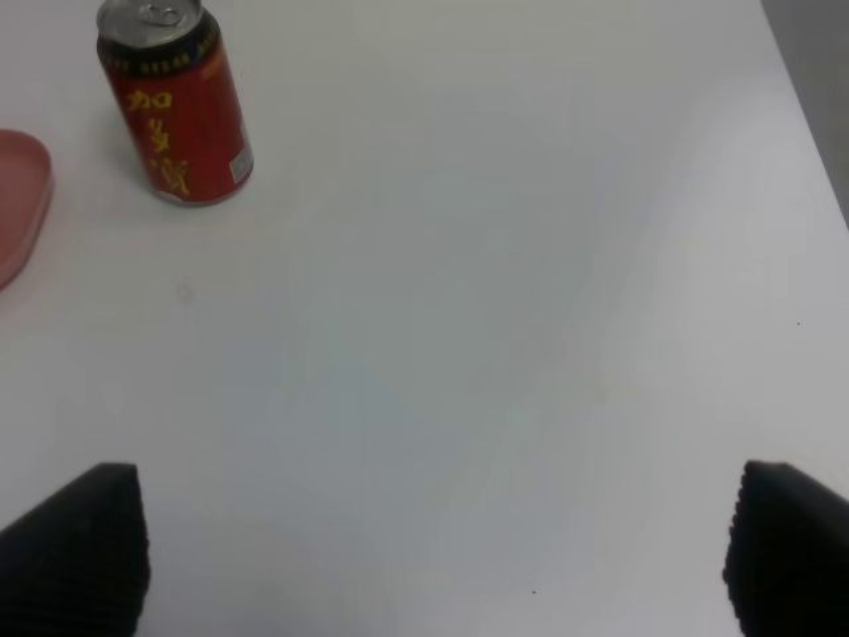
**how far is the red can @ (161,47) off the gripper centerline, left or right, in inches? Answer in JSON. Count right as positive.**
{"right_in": -4.9}

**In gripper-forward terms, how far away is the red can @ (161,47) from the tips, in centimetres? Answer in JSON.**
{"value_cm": 33.4}

